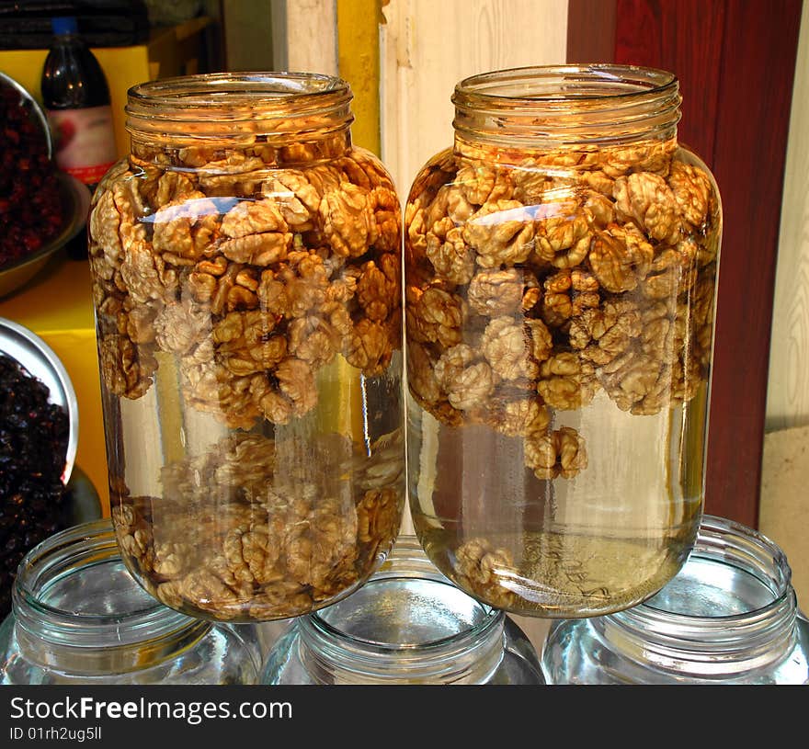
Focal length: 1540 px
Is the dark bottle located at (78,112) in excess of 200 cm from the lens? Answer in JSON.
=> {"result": false}
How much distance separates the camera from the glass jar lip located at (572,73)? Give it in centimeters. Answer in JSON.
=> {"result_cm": 74}
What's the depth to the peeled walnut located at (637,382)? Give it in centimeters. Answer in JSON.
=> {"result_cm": 70}
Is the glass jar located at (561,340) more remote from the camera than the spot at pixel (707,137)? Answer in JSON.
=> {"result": false}
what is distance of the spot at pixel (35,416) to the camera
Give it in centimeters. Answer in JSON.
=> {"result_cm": 124}
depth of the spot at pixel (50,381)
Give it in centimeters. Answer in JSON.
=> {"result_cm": 127}
